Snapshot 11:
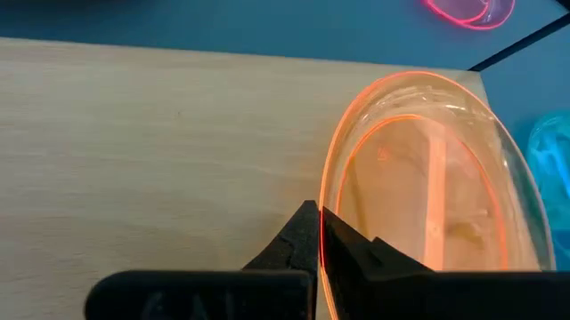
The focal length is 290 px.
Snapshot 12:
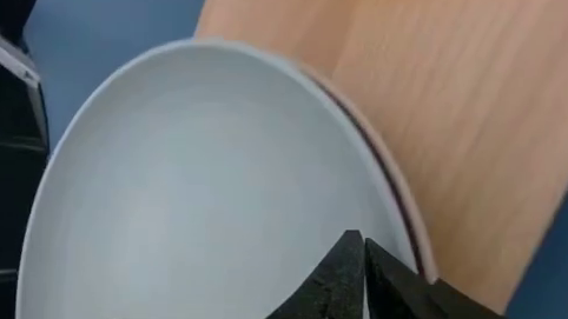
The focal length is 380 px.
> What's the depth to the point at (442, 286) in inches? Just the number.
2.7
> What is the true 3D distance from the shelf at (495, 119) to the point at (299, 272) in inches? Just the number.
3.5
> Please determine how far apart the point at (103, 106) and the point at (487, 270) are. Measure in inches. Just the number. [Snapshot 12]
6.8
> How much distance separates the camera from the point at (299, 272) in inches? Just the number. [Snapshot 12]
5.7
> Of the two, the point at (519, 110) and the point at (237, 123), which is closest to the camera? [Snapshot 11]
point at (237, 123)
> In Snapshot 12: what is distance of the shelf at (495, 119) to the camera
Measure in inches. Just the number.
4.5
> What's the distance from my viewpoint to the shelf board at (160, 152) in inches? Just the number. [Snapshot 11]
4.9
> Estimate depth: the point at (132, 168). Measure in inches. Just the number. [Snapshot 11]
4.7
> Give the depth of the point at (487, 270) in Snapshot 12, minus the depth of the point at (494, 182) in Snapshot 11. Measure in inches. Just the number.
-2.2
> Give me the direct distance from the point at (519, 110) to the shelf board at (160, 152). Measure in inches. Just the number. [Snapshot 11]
12.6
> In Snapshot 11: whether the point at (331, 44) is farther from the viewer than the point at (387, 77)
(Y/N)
Y
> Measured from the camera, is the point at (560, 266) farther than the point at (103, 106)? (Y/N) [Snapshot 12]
N
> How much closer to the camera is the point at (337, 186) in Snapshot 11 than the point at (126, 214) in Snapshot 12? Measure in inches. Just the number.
2.3
